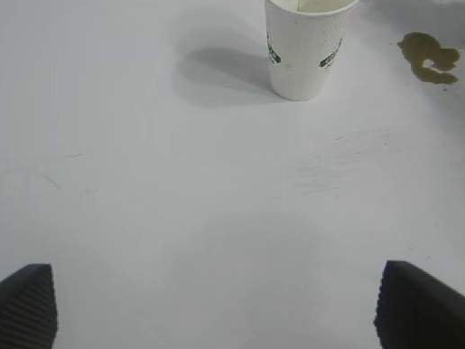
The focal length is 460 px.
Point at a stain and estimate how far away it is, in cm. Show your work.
Pixel: (419, 47)
Endpoints: (398, 43), (448, 70)
Size in pixels = sqrt((448 - 398)^2 + (70 - 43)^2) = 57 px
Physical size ≈ 6.1 cm
Distance from the camera = focal length * physical size / size in pixels = 460 * 6.1 / 57 = 49.2 cm
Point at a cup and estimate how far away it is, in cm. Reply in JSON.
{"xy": [297, 48], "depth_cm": 41.0}
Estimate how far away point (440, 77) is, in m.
0.496
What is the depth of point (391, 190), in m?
0.426
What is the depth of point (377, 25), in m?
0.540
